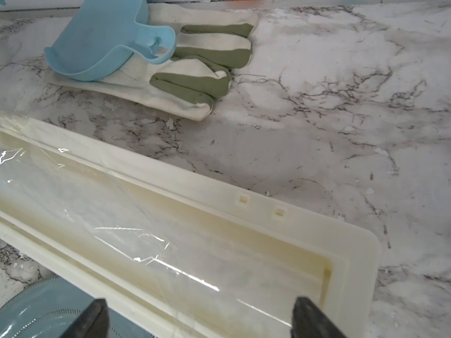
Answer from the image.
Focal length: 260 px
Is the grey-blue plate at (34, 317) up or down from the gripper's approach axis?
down
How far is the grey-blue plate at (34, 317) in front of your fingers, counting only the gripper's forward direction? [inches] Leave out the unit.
3.7
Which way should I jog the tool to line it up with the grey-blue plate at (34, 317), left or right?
left
